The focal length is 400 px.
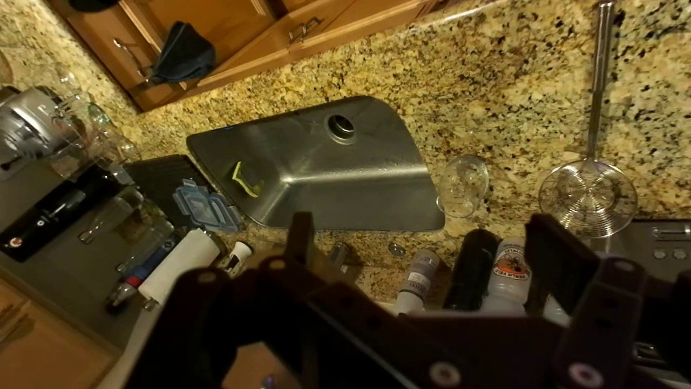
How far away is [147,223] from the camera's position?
170.1 cm

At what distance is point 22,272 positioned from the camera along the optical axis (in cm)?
138.5

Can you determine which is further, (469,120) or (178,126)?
(178,126)

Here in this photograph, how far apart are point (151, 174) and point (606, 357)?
1.524 meters

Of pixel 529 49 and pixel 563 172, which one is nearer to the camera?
pixel 529 49

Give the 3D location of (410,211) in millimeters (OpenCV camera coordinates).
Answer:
(165, 43, 1054)

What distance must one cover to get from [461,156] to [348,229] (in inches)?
18.39

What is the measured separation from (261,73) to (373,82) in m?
0.269

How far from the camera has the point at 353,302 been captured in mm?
91

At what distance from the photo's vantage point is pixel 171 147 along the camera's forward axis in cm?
124.3

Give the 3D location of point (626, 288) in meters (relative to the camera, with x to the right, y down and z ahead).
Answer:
(0.072, 0.024, 0.103)

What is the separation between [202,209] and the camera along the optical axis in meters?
1.406

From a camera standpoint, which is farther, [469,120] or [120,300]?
[120,300]

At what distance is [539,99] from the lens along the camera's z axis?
616mm

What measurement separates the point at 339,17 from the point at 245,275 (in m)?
1.072

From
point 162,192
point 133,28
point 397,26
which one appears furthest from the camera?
point 162,192

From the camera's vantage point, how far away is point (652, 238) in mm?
627

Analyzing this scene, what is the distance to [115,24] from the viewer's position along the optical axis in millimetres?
1217

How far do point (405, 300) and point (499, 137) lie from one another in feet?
1.423

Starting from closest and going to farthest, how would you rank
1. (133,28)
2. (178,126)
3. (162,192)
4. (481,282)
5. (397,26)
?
(397,26), (481,282), (178,126), (133,28), (162,192)

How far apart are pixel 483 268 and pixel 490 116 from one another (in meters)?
0.314

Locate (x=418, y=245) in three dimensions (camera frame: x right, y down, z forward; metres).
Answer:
(0.181, 0.129, 1.015)

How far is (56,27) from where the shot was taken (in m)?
1.094
